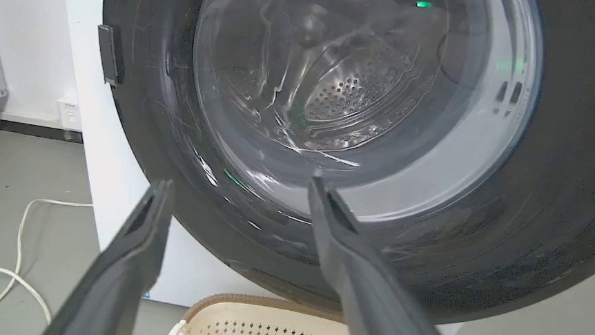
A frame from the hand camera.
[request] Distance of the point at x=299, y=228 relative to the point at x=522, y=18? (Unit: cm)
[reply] Straight line: 31.9 cm.
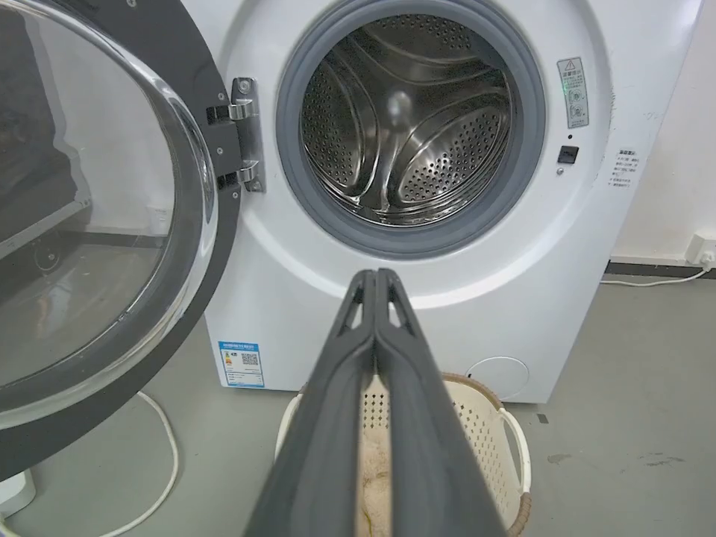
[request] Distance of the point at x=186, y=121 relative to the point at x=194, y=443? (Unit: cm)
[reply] Straight line: 55.2 cm.
